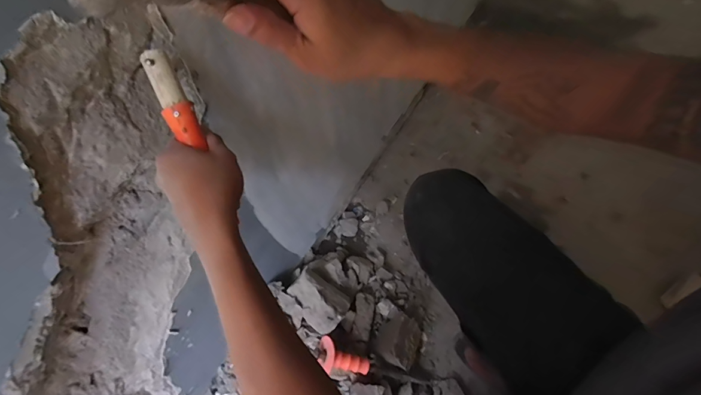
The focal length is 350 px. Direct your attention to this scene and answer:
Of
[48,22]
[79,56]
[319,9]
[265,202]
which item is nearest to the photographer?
[319,9]

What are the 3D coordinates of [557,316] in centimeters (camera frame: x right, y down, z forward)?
(27.0, 15.4, 45.9)

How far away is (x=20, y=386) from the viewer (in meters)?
0.371

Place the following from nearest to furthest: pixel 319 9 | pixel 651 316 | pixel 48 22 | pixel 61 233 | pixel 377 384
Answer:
pixel 319 9 < pixel 48 22 < pixel 61 233 < pixel 377 384 < pixel 651 316

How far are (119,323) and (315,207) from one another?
42.8cm

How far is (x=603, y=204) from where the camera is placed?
104.1 centimetres

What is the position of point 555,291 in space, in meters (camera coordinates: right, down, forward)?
(0.267, 0.122, 0.459)

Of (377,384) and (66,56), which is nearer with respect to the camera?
(66,56)

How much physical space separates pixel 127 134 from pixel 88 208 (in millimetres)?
88

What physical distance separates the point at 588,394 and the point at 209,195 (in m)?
0.403

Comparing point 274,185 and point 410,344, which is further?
point 410,344

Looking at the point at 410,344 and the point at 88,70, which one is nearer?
the point at 88,70

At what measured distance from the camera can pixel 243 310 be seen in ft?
0.968

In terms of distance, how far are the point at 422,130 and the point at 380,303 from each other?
532 mm

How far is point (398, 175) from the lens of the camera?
104.3cm

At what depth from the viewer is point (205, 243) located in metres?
0.301

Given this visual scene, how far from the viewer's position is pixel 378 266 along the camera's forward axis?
34.62 inches

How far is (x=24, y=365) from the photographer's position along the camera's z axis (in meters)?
0.366

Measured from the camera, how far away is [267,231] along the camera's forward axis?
68.0 centimetres

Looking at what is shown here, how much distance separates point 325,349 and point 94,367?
0.377m

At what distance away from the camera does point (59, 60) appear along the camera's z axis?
294mm

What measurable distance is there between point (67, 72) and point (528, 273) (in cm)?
55.0

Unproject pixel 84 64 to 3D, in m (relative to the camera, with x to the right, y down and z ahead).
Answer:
(-0.235, -0.117, 0.311)
